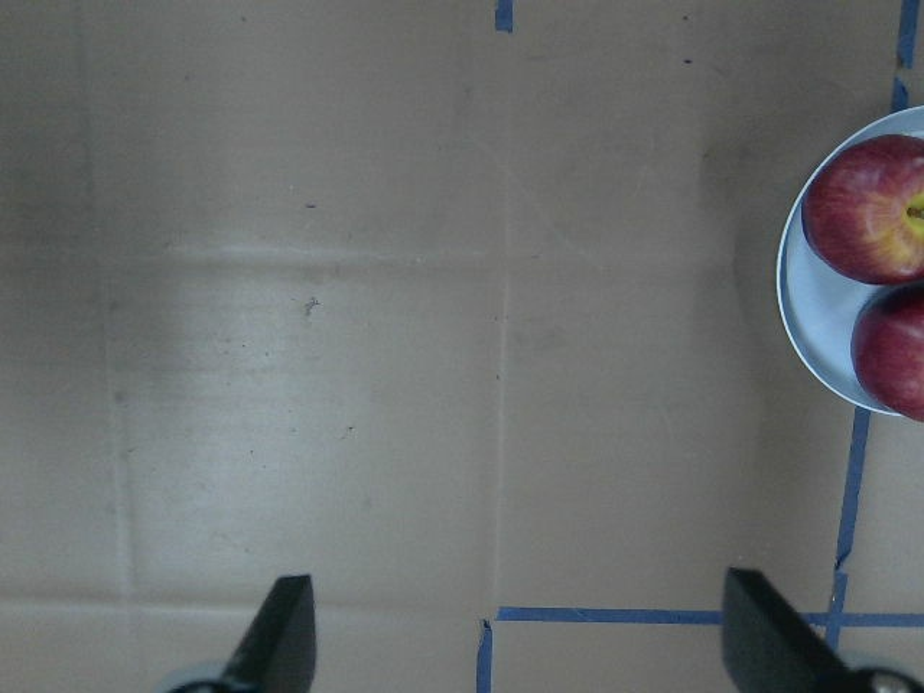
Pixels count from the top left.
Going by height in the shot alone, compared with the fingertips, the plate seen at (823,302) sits higher.
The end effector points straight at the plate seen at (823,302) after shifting 20.7 cm right and 6.2 cm up.
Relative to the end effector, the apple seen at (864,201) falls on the right.
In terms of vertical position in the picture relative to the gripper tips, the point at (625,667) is further down.
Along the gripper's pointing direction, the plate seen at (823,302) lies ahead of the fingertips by 25.5 cm.
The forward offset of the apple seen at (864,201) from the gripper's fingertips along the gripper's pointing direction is 18.9 cm.
